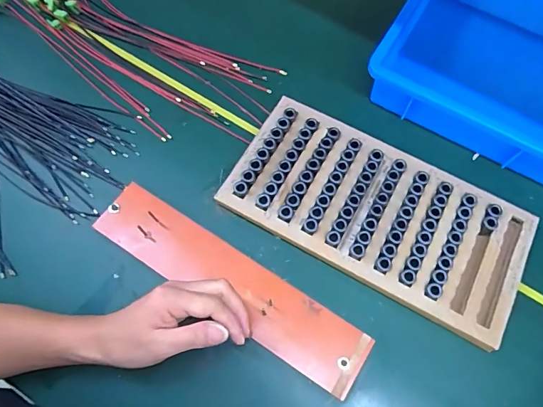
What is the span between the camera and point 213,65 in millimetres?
577

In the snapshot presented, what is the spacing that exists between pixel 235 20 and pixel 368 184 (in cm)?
35.3

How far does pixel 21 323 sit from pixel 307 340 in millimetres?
281

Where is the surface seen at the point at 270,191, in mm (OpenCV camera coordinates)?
(-1, -15, 475)

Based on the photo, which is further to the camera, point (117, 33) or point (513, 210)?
point (117, 33)

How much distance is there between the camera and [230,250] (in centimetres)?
47.3

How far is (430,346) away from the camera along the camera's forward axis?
1.438ft

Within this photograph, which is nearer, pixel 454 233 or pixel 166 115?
pixel 454 233

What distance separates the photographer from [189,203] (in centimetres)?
50.1

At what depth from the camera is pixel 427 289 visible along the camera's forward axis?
0.431 m

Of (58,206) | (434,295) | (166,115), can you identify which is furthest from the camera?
(166,115)

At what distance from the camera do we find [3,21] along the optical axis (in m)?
0.578

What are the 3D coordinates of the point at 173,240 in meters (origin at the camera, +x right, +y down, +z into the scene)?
(-0.115, 0.043, 0.476)

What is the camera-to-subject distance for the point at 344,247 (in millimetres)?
459

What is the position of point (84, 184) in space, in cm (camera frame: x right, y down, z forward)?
(-22.8, -2.3, 50.3)

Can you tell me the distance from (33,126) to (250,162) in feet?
0.922

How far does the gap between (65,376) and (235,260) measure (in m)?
0.210

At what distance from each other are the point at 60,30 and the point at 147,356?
467 mm

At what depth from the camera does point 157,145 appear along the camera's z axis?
1.732ft

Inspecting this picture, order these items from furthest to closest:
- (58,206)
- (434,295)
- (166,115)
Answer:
(166,115)
(58,206)
(434,295)

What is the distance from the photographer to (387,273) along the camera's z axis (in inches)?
17.45

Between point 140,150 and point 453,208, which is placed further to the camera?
point 140,150

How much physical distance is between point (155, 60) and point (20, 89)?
6.82 inches
